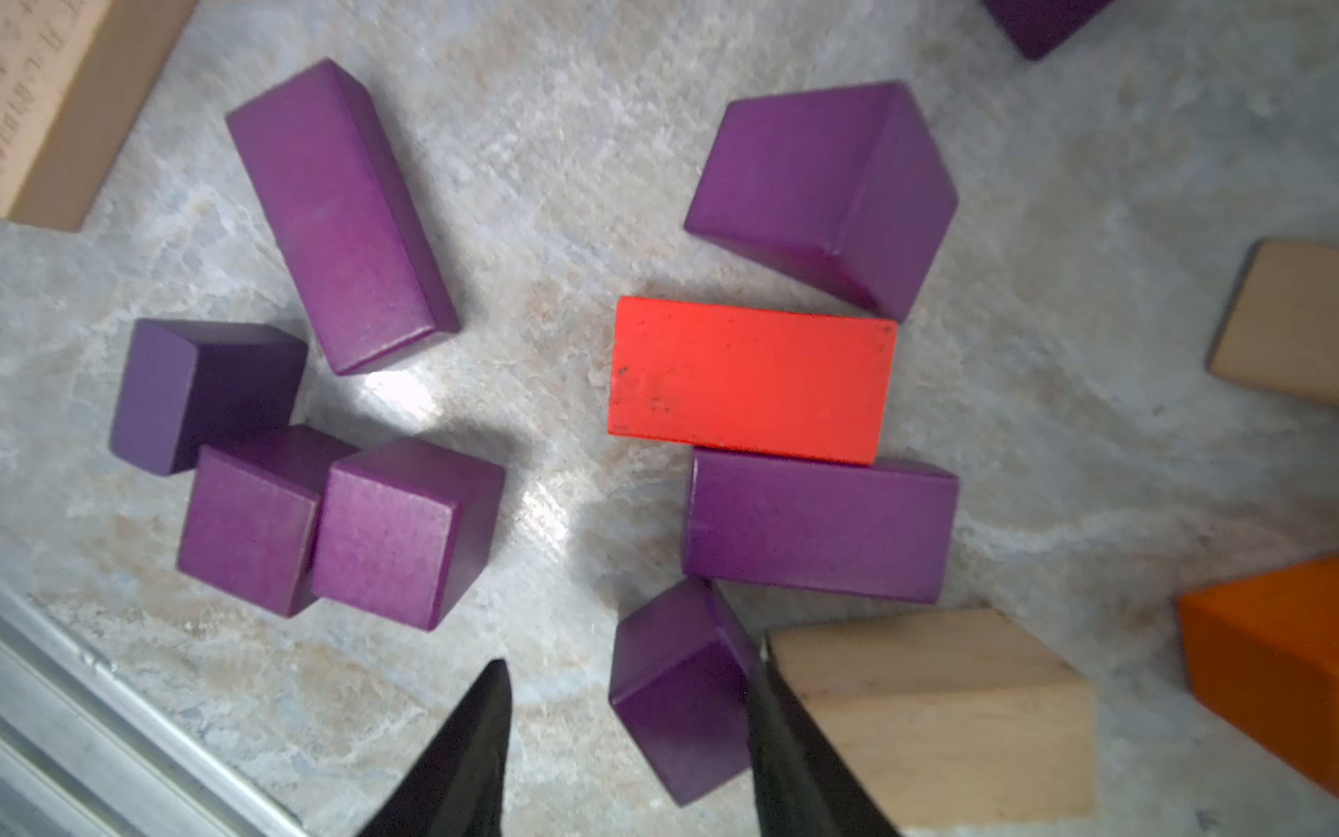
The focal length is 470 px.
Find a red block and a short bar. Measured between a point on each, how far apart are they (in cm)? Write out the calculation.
Red block: at (752, 379), depth: about 10.2 cm
Short bar: at (818, 526), depth: about 10.7 cm
Difference in the image plane: about 3.5 cm
Depth difference = 10.7 - 10.2 = 0.5 cm
Straight-line distance = sqrt(difference in the image plane^2 + depth difference^2) = sqrt(3.5^2 + 0.5^2) = 3.5 cm
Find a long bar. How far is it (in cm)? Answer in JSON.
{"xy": [342, 218], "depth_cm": 10.3}
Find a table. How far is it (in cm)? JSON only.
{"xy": [579, 180], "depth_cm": 11.3}
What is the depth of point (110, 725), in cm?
14.5
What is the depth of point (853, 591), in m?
0.109
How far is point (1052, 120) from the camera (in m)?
0.105
